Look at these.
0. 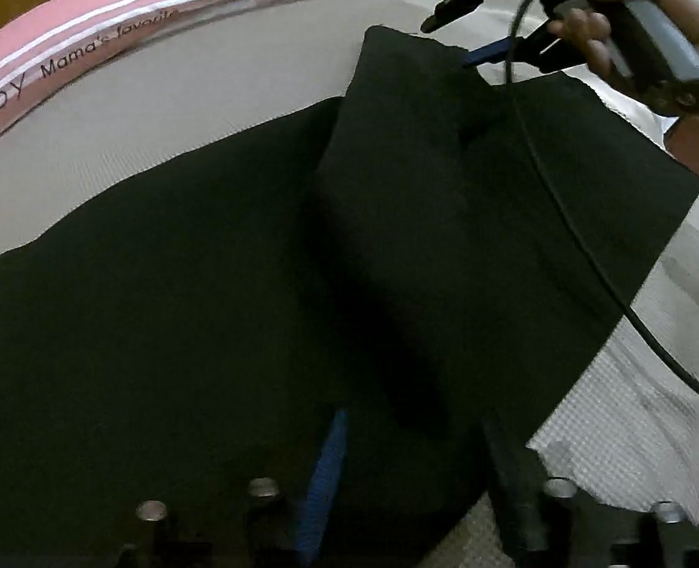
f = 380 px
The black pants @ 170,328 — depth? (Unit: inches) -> ~5.4 inches
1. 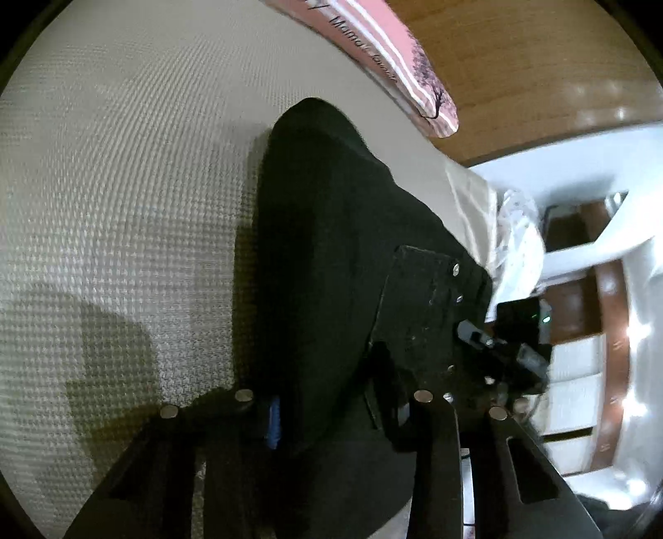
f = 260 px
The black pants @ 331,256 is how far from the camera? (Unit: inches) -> ~3.9 inches
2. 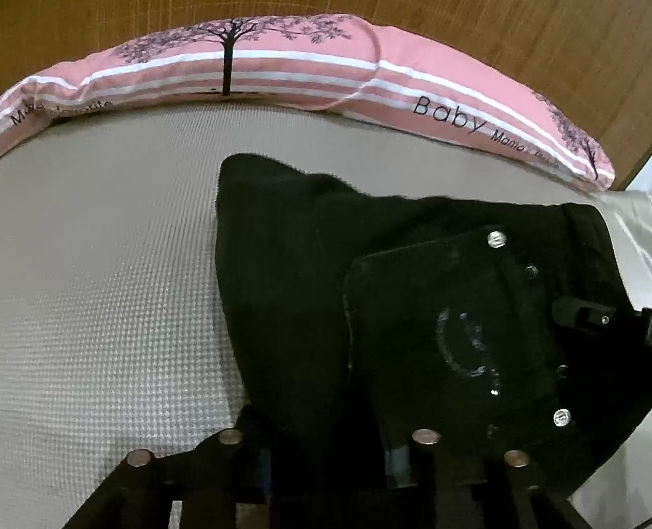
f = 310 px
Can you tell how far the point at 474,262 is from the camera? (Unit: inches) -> ~5.8 inches
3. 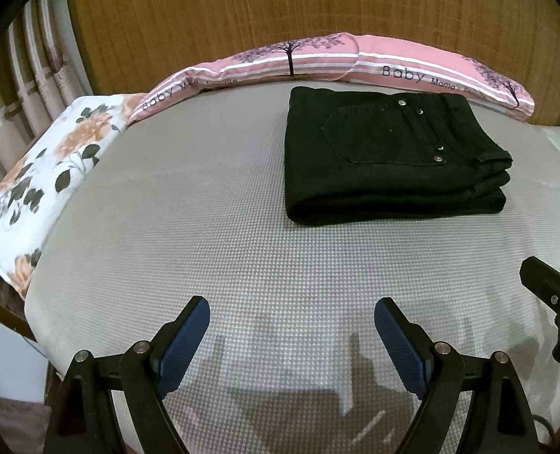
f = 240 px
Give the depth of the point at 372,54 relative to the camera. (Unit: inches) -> ~13.8 inches
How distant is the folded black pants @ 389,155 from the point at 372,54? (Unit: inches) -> ~12.4 inches
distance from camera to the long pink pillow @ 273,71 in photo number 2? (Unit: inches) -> ~9.6 inches
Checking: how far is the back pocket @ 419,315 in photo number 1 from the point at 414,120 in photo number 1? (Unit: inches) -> ~17.8 inches
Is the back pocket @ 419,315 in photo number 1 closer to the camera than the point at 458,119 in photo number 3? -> Yes
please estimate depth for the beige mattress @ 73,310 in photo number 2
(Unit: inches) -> ~5.0 inches
